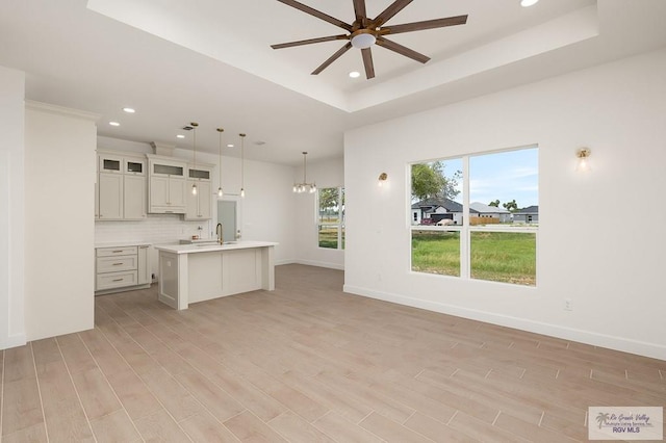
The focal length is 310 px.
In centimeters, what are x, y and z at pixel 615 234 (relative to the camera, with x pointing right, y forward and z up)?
(293, 323, -14)

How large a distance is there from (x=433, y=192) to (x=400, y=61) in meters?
1.97

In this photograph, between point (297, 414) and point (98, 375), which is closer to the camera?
point (297, 414)

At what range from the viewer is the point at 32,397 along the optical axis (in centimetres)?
237

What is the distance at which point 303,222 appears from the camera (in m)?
9.37

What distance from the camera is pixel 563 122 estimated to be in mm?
3514

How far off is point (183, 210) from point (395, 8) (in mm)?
6165

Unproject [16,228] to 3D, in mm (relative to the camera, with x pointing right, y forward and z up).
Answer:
(-3355, 3293, -72)

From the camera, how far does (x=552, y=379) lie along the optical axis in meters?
2.63

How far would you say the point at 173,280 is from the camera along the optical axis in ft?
15.7

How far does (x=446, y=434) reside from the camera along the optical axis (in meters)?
1.96

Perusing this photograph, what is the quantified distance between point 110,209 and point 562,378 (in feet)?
23.2

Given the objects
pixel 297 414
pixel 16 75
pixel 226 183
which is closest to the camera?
pixel 297 414

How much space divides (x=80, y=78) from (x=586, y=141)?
18.8ft

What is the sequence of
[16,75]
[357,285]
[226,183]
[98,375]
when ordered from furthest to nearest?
[226,183] > [357,285] > [16,75] > [98,375]

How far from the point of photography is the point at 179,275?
4.67 metres

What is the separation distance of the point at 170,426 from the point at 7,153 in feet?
10.7

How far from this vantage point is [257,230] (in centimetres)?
868

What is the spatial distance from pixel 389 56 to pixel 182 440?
403cm

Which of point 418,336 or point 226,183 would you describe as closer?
point 418,336

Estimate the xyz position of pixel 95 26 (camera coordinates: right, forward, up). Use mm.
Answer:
(-2022, 2645, 1659)

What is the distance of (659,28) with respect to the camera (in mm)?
2707
